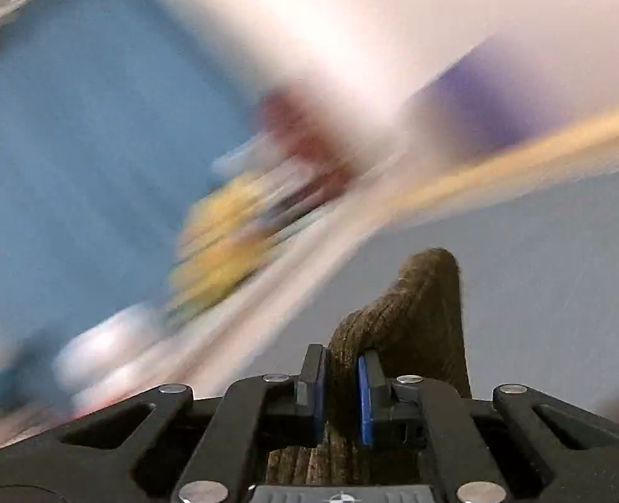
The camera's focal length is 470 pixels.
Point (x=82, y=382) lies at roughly 122cm from the camera.
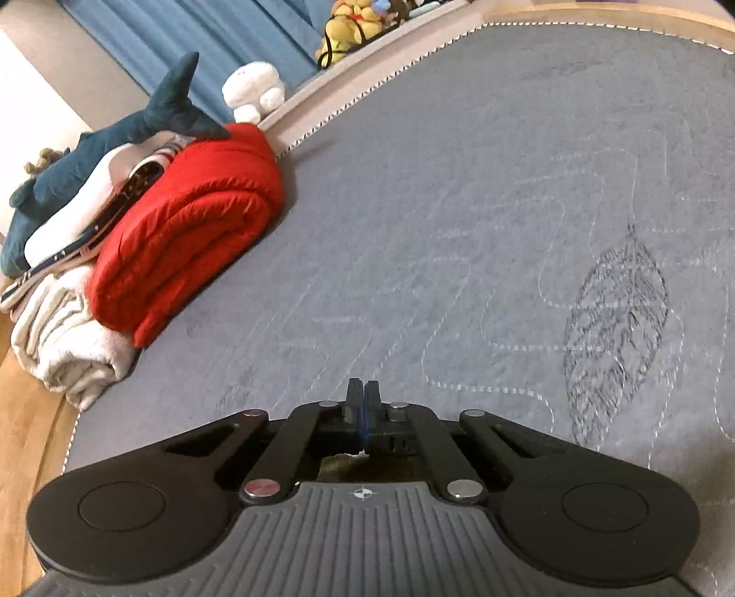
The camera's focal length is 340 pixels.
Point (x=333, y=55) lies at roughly 109cm from the camera.
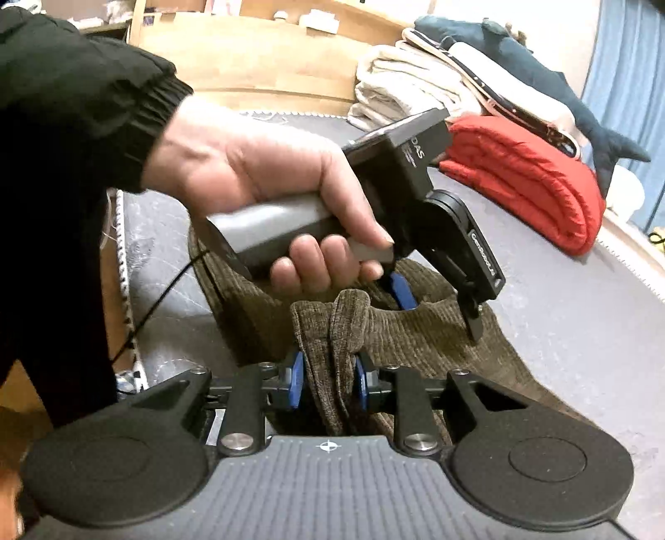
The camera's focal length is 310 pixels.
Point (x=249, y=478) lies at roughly 5cm from the camera.
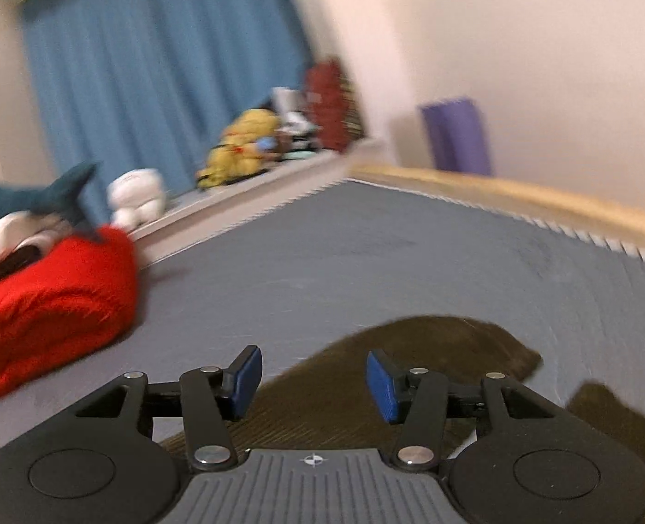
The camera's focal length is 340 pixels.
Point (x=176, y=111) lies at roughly 165cm from the camera.
